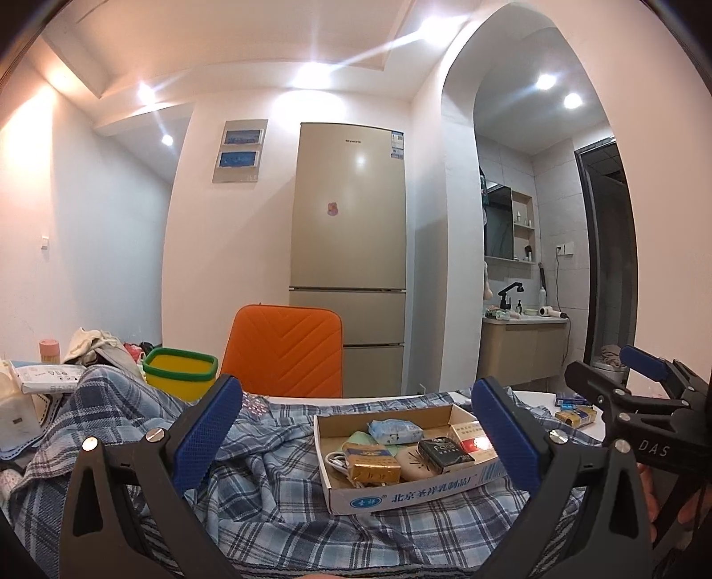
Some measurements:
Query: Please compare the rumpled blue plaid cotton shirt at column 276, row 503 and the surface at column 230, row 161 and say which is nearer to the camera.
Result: Pretty sure it's the rumpled blue plaid cotton shirt at column 276, row 503.
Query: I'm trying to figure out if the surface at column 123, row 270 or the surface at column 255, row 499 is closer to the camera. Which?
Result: It's the surface at column 255, row 499.
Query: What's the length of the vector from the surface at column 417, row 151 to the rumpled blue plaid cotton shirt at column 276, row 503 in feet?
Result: Around 6.6ft, point to point.
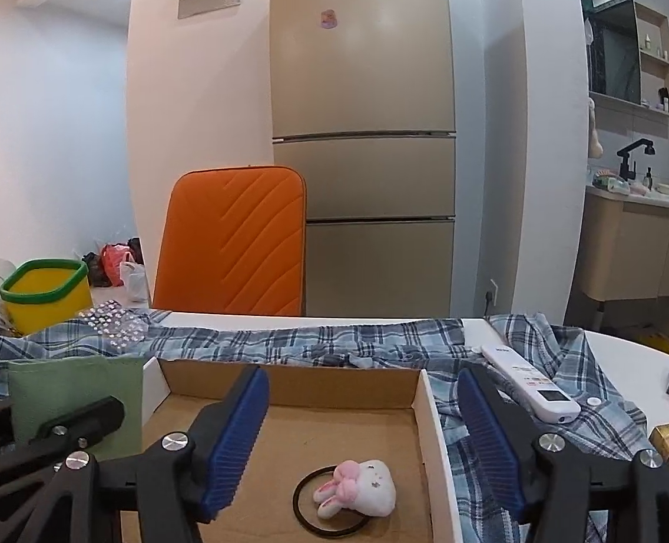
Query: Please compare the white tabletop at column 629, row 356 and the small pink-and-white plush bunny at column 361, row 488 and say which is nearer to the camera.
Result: Pretty sure it's the small pink-and-white plush bunny.
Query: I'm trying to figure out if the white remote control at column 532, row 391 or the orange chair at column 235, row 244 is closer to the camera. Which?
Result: It's the white remote control.
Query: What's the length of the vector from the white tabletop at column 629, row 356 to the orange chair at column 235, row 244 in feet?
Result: Around 2.1ft, point to point.
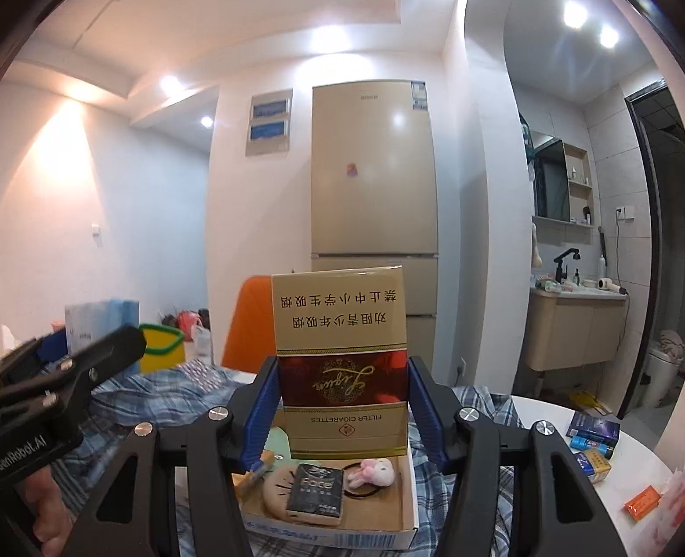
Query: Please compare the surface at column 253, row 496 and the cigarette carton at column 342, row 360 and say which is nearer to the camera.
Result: Pretty sure it's the cigarette carton at column 342, row 360.
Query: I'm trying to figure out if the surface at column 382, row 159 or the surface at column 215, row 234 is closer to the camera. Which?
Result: It's the surface at column 382, row 159.
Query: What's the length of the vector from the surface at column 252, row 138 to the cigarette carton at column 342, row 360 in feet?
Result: Around 6.3ft, point to point.
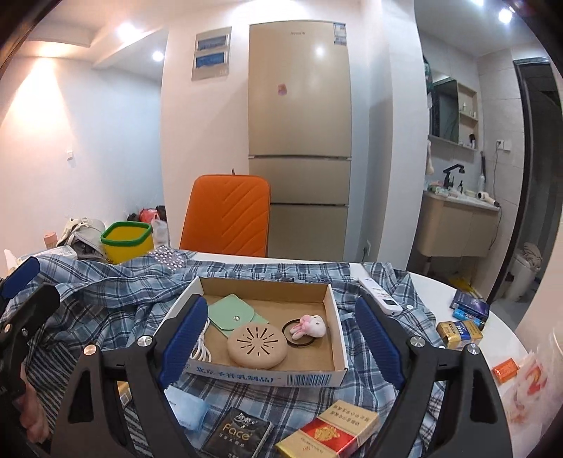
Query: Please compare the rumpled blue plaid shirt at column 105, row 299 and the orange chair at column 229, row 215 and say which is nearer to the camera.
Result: Pretty sure it's the rumpled blue plaid shirt.
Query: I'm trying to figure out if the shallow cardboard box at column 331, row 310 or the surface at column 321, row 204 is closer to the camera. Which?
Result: It's the shallow cardboard box at column 331, row 310.
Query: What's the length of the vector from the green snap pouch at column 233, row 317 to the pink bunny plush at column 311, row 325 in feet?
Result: Around 0.4ft, point to point.
